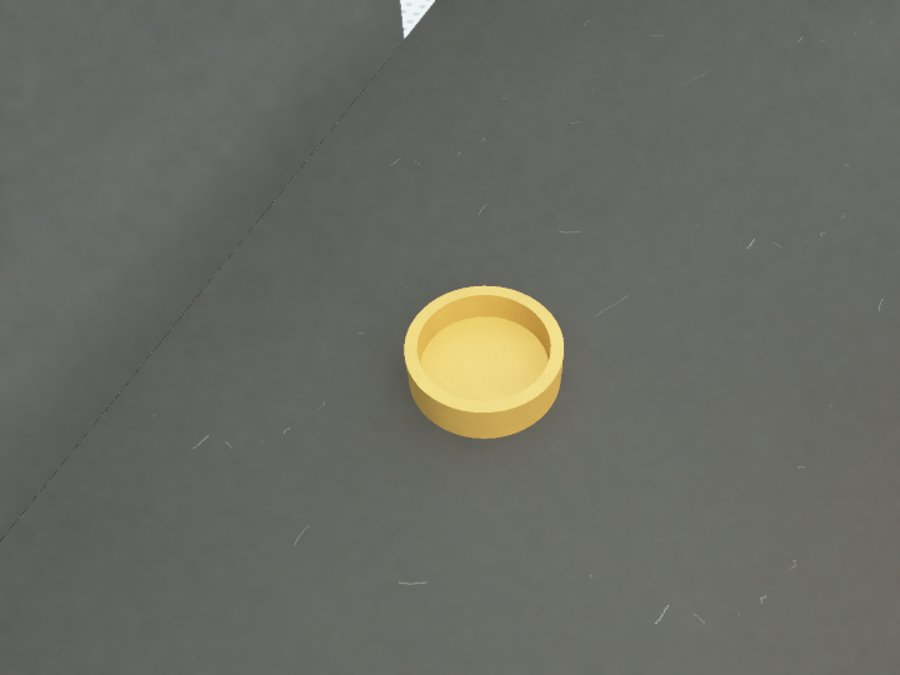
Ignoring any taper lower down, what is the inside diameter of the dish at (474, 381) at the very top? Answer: 1.9 inches
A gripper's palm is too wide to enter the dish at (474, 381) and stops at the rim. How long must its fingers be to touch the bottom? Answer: 0.5 inches
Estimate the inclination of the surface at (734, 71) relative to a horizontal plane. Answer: 0°
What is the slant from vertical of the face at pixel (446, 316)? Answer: 0°
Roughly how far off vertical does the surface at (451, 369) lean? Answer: 90°
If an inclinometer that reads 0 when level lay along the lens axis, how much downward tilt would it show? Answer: 52°
